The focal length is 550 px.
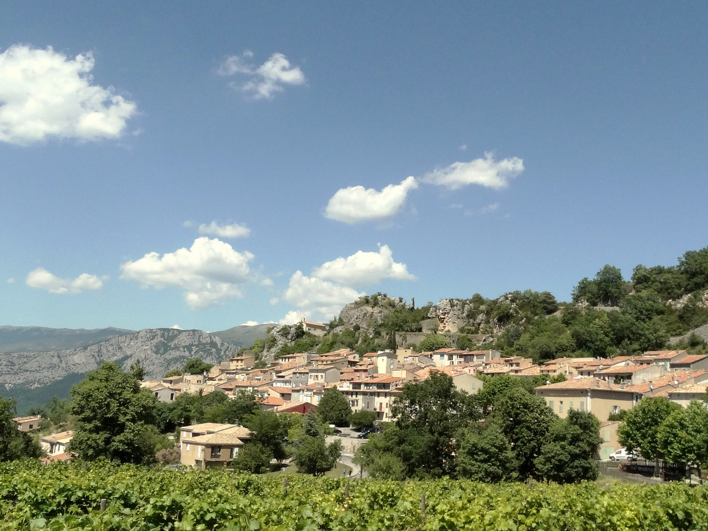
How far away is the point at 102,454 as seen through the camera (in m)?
33.6

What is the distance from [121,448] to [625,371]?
5276 centimetres

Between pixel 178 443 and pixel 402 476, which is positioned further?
pixel 178 443

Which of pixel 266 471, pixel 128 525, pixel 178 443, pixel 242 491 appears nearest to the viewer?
pixel 128 525

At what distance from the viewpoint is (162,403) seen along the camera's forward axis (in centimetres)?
7798

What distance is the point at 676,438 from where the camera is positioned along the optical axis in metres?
35.4

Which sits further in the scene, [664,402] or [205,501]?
[664,402]

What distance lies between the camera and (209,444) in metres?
49.3

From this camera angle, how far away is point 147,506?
312 inches

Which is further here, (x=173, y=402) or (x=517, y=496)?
(x=173, y=402)

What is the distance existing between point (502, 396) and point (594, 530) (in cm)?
2688

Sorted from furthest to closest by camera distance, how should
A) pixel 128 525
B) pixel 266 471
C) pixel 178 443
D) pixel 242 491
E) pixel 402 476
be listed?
pixel 178 443 > pixel 266 471 > pixel 402 476 > pixel 242 491 > pixel 128 525

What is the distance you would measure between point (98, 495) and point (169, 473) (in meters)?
7.29

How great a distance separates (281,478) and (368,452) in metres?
17.5

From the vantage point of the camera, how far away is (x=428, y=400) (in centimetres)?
3735

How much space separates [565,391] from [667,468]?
1662cm

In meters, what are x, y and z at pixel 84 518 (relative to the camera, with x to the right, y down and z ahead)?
(-3.31, 3.14, 6.92)

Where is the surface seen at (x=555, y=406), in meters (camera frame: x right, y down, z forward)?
(20.73, 14.55, 55.13)

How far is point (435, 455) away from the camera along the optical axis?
3568 centimetres

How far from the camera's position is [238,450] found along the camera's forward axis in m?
48.6

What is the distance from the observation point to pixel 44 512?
1146 centimetres

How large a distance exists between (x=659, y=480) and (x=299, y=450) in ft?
87.8

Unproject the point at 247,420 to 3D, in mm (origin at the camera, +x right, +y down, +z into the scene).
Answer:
(-11210, 16504, 58589)
